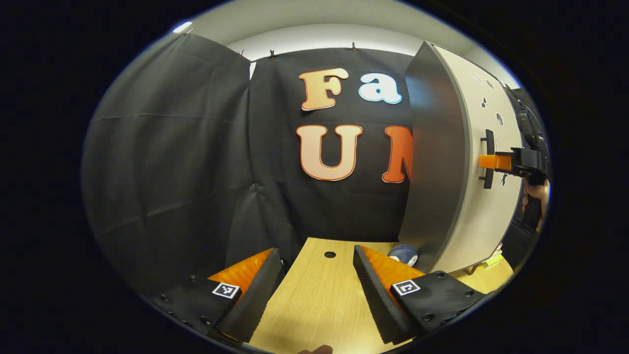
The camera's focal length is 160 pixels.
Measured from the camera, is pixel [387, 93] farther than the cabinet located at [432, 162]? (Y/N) Y
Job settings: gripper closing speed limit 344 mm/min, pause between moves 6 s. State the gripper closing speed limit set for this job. 344 mm/min
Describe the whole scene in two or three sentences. A fisheye view shows a two-jawed gripper with orange and black parts reaching over a light wooden surface. Dark cloth hangs behind it with large decorative letters on it, and a panel with a dark side and a pale front stands on the right. Another orange and black device is at the handle on the pale front.
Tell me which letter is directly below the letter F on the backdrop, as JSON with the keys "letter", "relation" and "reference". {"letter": "U", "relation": "below", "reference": "F"}
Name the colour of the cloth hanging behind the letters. The cloth behind the letters is black.
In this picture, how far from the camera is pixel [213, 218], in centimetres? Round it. 58 centimetres
